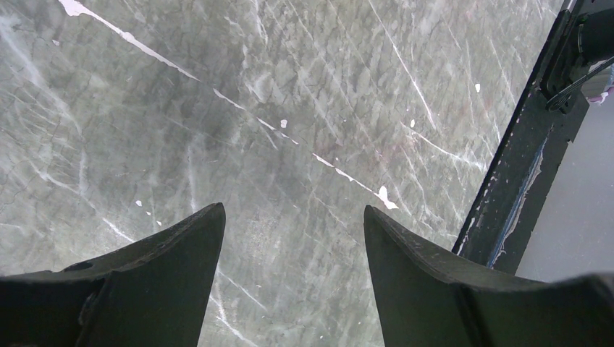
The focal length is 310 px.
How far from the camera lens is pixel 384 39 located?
11.84 inches

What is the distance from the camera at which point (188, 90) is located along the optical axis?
234mm

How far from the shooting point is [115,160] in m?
0.218

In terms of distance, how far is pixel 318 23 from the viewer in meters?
0.271

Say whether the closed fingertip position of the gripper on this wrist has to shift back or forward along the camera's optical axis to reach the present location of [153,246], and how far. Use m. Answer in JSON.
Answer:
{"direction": "back", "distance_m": 0.058}

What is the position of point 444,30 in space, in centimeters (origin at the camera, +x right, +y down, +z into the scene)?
(14.8, -15.5, 33.1)

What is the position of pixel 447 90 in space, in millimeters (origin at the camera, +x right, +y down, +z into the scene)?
(156, -93, 342)

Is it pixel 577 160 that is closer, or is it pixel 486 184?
pixel 486 184

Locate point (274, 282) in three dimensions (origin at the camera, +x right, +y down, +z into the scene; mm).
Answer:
(-28, 95, 279)

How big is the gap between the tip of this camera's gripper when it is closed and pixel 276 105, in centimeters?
13.8

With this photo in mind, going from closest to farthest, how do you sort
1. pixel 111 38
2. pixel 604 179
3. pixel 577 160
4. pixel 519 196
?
pixel 111 38 < pixel 519 196 < pixel 577 160 < pixel 604 179

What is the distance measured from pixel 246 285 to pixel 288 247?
0.048 metres

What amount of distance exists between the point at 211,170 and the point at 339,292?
0.173m

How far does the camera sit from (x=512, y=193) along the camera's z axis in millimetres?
403

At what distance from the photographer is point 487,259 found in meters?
0.394

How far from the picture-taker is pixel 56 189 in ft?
0.676

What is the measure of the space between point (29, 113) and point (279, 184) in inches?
6.95

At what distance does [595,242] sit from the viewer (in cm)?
50.5

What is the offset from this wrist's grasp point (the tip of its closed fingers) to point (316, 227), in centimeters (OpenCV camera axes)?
(1.5, 3.1, 14.1)

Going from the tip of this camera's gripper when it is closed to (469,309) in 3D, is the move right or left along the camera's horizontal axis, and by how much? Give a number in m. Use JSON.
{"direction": "right", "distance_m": 0.035}

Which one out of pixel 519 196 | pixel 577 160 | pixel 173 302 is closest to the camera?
pixel 173 302

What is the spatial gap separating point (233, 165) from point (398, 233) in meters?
0.176

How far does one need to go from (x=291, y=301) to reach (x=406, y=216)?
14.9 cm

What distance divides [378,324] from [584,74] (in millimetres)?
439

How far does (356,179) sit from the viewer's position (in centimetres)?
30.4

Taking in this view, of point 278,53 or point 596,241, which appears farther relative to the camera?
point 596,241

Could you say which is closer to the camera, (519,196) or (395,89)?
(395,89)
